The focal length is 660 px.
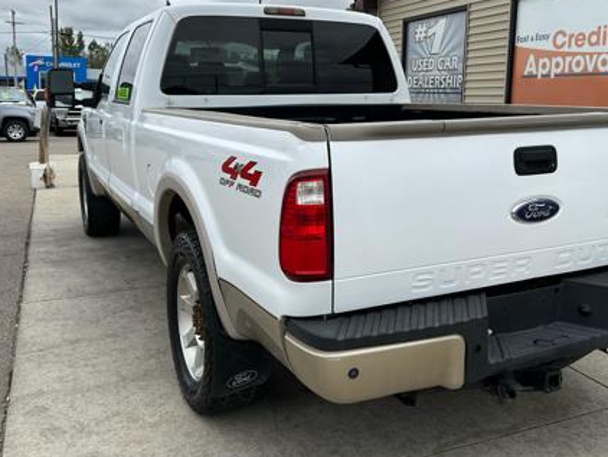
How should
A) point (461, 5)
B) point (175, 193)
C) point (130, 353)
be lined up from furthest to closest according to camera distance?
1. point (461, 5)
2. point (130, 353)
3. point (175, 193)

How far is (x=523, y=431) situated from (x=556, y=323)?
0.77 m

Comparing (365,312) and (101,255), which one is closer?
(365,312)

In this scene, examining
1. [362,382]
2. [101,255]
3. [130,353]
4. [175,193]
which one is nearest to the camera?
[362,382]

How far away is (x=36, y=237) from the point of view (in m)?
7.27

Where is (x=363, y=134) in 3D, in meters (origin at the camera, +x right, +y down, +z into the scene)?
(0.19, -0.30, 2.10)

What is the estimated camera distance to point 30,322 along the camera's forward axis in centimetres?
460

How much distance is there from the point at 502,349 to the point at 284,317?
0.82 m

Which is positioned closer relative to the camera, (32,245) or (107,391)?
(107,391)

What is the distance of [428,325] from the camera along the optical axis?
2.18 meters

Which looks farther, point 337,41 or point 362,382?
point 337,41

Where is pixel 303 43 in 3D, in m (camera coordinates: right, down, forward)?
(0.00, -1.23, 4.36)

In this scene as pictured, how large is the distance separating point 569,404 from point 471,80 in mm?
7134

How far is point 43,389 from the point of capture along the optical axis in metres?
3.58

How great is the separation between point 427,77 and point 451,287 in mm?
9151

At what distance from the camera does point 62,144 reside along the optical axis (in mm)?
20848

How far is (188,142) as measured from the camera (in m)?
3.06

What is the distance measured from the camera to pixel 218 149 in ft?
8.83

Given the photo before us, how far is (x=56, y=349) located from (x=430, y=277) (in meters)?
2.71

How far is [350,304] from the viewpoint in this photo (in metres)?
2.21

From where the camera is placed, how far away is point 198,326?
3122 mm

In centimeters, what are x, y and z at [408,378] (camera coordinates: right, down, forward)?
(35, 49, 218)

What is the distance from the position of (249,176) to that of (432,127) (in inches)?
26.2
